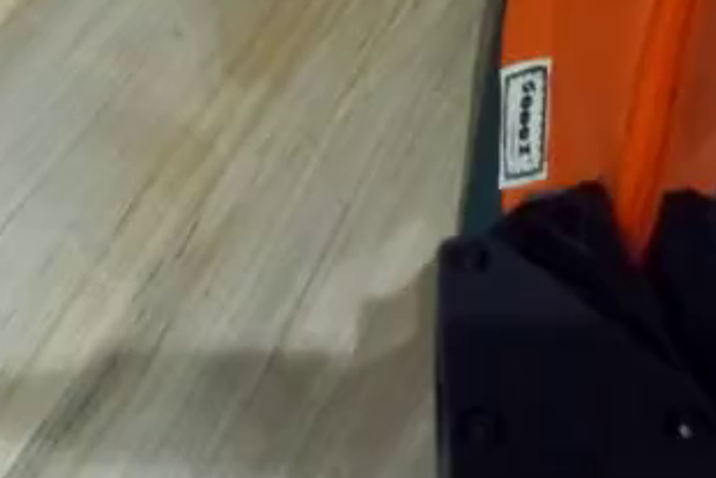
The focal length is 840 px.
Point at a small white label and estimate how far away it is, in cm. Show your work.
Position in the image: (523, 77)
Opposite edges: (523, 184), (526, 63)
Apparent span = √((526 − 523)² + (184 − 63)²) = 121 px
True span ≈ 3.4 cm
Depth = focal length × true span ÷ apparent span = 840 × 3.4 ÷ 121 = 23.6 cm
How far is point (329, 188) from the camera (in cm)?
27.4
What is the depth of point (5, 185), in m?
0.263
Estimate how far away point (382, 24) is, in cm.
29.5
